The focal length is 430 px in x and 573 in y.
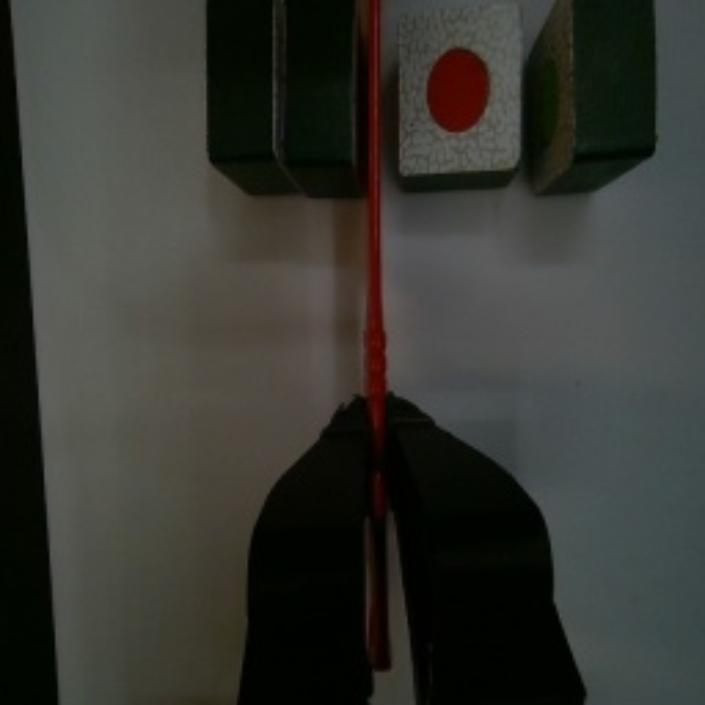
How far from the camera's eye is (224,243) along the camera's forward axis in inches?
6.15

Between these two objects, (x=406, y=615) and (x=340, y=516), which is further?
(x=406, y=615)

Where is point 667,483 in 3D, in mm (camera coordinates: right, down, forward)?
(108, 34, 148)

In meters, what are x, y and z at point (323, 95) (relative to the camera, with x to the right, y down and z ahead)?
(-0.008, -0.051, 0.113)

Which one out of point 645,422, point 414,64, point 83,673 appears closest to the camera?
point 414,64

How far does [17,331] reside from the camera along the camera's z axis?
0.536ft

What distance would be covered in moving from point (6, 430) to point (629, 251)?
0.23m

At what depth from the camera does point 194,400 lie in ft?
0.53

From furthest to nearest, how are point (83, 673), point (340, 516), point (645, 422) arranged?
point (83, 673) → point (645, 422) → point (340, 516)

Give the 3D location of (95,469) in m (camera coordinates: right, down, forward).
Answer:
(-0.101, 0.034, 0.166)

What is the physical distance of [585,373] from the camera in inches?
5.83

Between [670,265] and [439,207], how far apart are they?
79 millimetres

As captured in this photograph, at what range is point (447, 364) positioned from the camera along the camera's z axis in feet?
0.50

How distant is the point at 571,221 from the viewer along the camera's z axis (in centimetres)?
14.5

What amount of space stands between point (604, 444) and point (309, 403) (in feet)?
0.34

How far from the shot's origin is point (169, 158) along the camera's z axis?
0.512 feet

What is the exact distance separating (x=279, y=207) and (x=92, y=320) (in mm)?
80

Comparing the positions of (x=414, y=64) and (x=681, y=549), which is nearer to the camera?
(x=414, y=64)

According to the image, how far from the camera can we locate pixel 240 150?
112mm

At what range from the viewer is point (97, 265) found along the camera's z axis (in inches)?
6.35

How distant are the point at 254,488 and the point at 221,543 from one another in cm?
2.1

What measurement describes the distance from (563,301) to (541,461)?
4.2 centimetres

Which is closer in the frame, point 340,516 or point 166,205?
point 340,516
